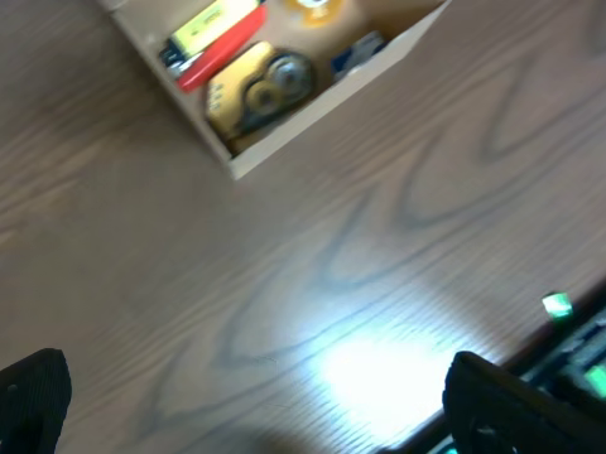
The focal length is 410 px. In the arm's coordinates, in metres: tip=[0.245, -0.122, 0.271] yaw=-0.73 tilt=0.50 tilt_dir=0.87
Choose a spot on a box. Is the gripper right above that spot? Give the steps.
Box: pixel (147, 19)
Going straight down, the gripper lands at: (256, 276)
Offset right in the picture ≈ -0.085 m
Offset up in the picture ≈ 0.202 m
Picture right, in the arm's axes = (cos(yaw), sin(yaw)) = (cos(-0.73), sin(-0.73)) = (0.745, -0.667)
Picture up, in the arm's axes = (-sin(yaw), cos(yaw)) = (0.667, 0.745)
Move = offset right * picture right + offset up * picture up = -0.085 * (0.745, -0.667) + 0.202 * (0.667, 0.745) = (0.071, 0.207) m
Target = tip + move = (0.245, -0.122) + (0.071, 0.207) = (0.316, 0.085) m
Distance to move = sqrt(0.071^2 + 0.207^2) = 0.219 m
Lined up (within 0.02 m)? 0.219 >= 0.02, so no
